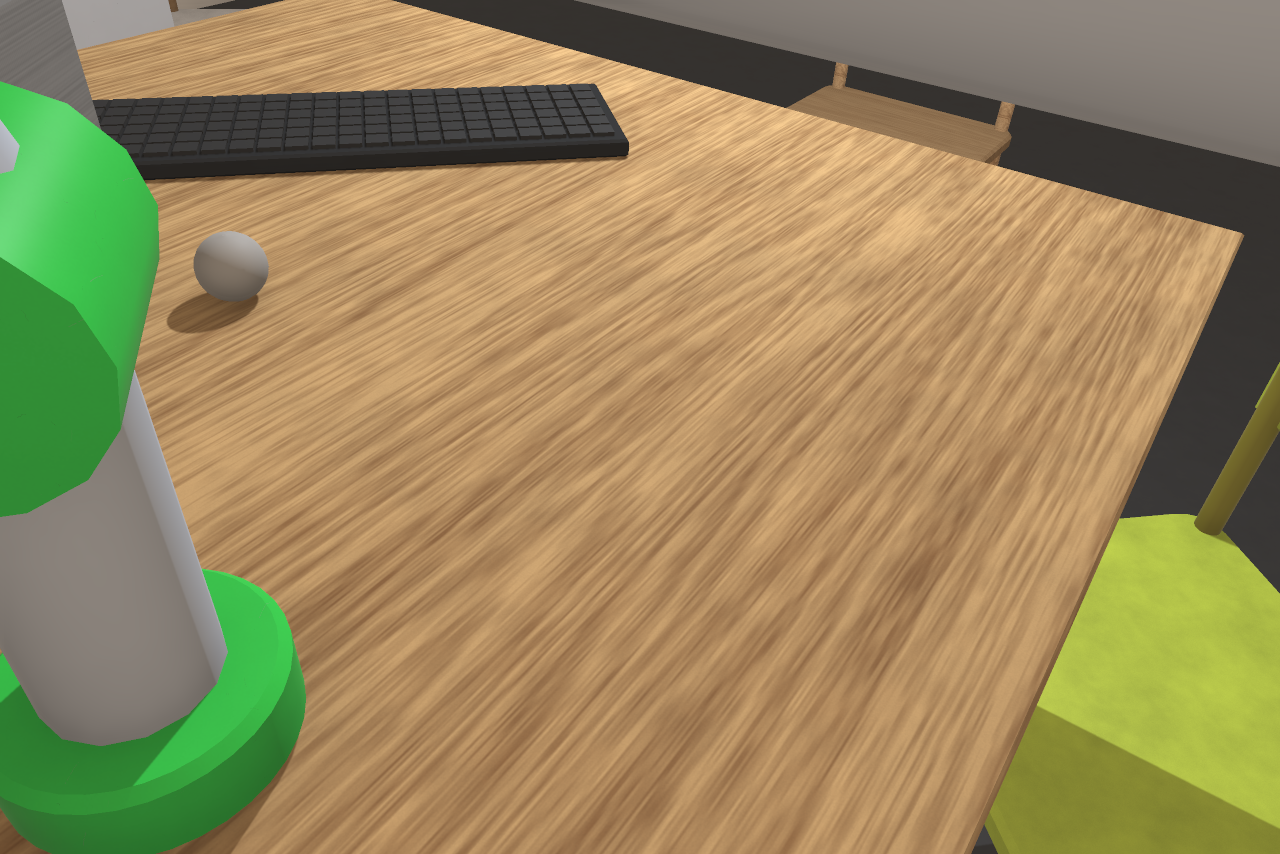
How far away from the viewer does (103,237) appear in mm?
224

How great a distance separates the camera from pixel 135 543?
0.264 metres

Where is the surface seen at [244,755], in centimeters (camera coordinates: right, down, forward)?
(-12.4, 10.3, 30.4)

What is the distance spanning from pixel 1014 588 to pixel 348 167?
0.543 metres

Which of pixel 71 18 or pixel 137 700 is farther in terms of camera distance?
pixel 71 18

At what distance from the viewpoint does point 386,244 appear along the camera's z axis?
2.054 feet

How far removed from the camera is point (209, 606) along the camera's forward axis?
1.010 ft

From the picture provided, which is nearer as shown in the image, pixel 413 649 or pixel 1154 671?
pixel 413 649

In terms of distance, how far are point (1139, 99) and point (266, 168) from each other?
68.4 cm

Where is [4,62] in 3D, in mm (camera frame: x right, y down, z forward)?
(-284, -163, 432)

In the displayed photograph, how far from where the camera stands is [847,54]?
0.409 feet

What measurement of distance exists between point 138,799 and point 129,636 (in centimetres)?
5.1

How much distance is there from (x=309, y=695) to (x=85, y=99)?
0.347 metres

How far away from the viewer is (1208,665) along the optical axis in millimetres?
931

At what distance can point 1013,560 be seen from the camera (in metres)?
0.425

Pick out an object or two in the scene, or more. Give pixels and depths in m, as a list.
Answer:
- ball (230, 266): 0.537 m

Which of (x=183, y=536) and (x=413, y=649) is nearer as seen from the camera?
(x=183, y=536)

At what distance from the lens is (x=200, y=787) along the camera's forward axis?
295 millimetres
